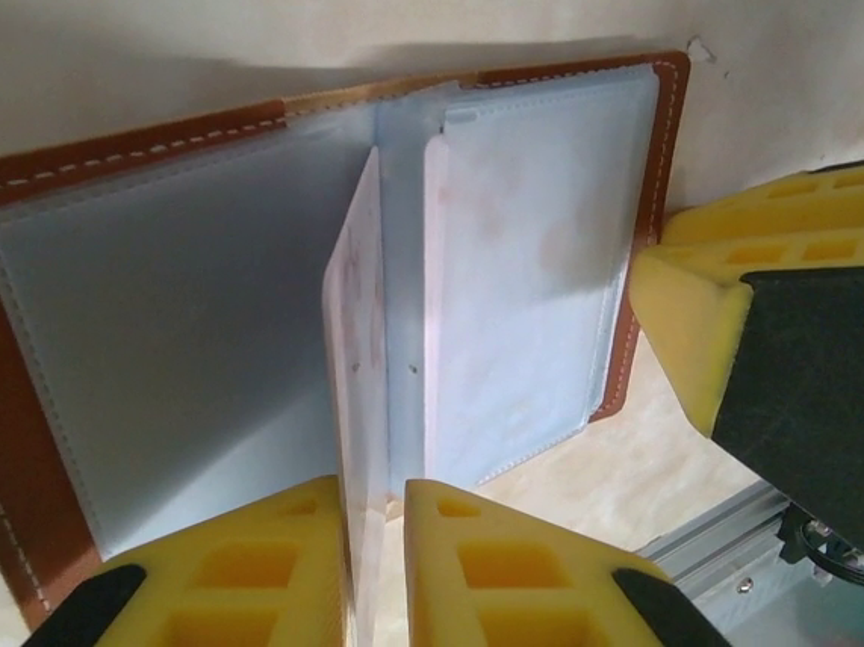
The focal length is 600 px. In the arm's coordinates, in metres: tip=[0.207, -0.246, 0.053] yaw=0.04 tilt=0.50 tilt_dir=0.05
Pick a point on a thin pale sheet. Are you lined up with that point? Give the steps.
Thin pale sheet: at (363, 328)
Spot straight below the gripper: (290, 382)
Offset right in the image ≈ 0.008 m
Offset up in the image ≈ 0.021 m
Image right, in the arm's axes = (cos(yaw), sin(yaw)) = (cos(0.04), sin(0.04)) = (0.999, 0.040)
Image up, in the arm's axes = (-sin(yaw), cos(yaw)) = (-0.040, 0.999)
Move = offset right × image right + offset up × image up = 0.008 × (0.999, 0.040) + 0.021 × (-0.040, 0.999) = (0.007, 0.021) m
New position = tip + move = (0.207, -0.246) + (0.007, 0.021) = (0.214, -0.225) m
Distance to move = √(0.007² + 0.021²) = 0.022 m
Lined up (within 0.02 m)? 0.022 ≥ 0.02, so no
